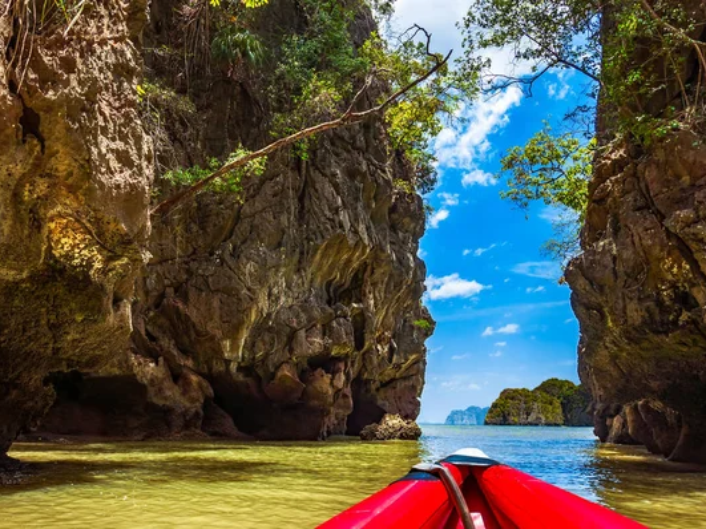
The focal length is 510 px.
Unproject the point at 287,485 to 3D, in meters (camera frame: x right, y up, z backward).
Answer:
(-0.89, -3.03, -7.03)

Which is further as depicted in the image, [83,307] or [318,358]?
[318,358]

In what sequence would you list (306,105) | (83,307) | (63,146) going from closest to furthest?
(63,146) < (83,307) < (306,105)

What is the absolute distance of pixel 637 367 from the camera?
12076 mm

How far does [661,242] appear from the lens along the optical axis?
9.76m

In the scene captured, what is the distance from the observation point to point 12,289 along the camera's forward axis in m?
6.51

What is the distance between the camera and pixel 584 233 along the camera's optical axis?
13047 mm

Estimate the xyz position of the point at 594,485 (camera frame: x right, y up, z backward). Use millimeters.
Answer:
(3706, -3394, -7955)

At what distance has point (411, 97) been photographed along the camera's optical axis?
15814 mm

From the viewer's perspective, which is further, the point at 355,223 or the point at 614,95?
the point at 355,223

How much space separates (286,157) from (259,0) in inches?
386

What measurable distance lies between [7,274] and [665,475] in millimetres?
11169

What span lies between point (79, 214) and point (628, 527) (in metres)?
6.50

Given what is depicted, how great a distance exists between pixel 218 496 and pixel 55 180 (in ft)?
13.8

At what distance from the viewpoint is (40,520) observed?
4457 millimetres

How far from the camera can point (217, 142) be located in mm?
17750

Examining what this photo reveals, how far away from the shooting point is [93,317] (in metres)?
7.56

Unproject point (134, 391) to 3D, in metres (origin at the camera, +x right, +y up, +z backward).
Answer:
(-7.31, -4.25, -17.11)

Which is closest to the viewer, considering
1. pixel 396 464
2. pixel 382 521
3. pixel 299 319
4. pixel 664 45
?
pixel 382 521

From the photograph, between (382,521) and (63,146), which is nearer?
(382,521)

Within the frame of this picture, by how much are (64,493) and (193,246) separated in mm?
12336

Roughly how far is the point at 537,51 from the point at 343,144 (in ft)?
33.6

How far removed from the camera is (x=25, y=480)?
268 inches
